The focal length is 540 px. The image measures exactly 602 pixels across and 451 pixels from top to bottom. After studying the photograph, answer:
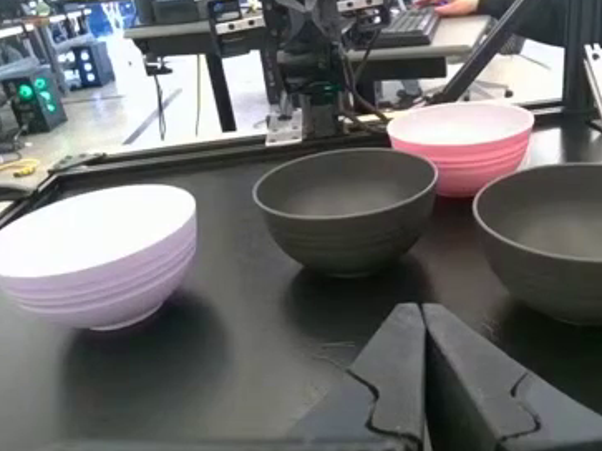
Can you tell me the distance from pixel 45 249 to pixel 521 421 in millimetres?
461

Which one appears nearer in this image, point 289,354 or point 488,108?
point 289,354

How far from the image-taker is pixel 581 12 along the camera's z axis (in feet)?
2.171

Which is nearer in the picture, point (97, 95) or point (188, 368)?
point (188, 368)

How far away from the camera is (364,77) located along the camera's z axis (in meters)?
1.112

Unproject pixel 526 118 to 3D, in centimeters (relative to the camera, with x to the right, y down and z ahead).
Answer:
(23.0, -11.0, 52.5)

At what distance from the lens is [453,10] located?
1.297 m

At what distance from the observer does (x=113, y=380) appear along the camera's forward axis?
0.380 meters

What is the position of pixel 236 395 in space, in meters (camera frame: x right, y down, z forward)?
(-0.040, 0.107, 0.343)

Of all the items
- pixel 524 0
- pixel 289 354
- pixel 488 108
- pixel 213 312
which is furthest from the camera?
pixel 524 0

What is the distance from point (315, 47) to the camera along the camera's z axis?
2.215ft

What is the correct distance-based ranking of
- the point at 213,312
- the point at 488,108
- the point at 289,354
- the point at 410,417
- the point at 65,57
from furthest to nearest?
the point at 65,57 > the point at 488,108 > the point at 213,312 > the point at 289,354 > the point at 410,417

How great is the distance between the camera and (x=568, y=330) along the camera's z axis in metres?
0.338

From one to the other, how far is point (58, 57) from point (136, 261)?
537.5cm

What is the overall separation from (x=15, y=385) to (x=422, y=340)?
38.8 cm

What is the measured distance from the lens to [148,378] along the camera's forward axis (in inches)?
14.75

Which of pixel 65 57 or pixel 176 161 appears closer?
pixel 176 161

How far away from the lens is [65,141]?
403.8cm

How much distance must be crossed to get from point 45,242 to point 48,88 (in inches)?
177.47

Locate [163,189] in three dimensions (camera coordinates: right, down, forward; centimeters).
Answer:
(-11.5, -3.0, 47.6)

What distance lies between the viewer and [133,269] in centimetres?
37.5

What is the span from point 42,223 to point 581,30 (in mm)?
666

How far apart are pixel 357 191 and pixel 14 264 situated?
11.12 inches
